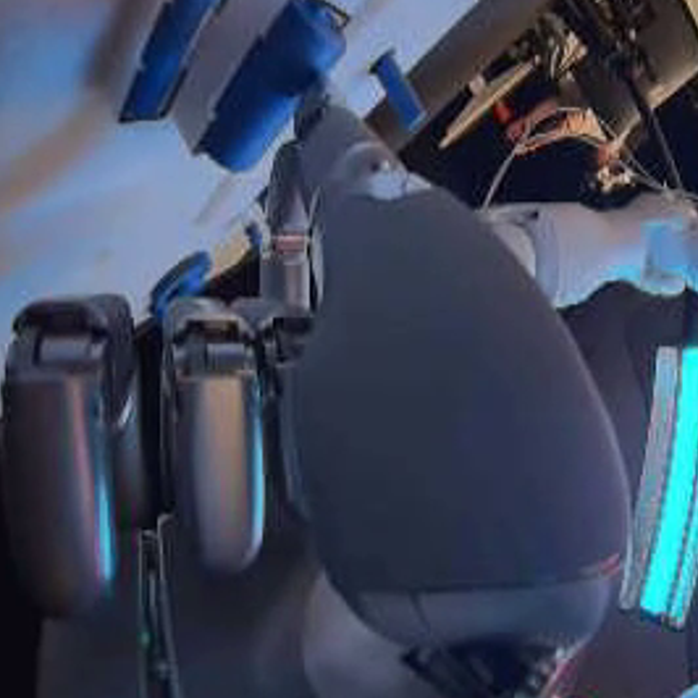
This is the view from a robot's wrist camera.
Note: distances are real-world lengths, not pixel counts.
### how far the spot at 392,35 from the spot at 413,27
0.026 m

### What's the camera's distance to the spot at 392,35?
0.187 m

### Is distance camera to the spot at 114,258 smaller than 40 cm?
yep

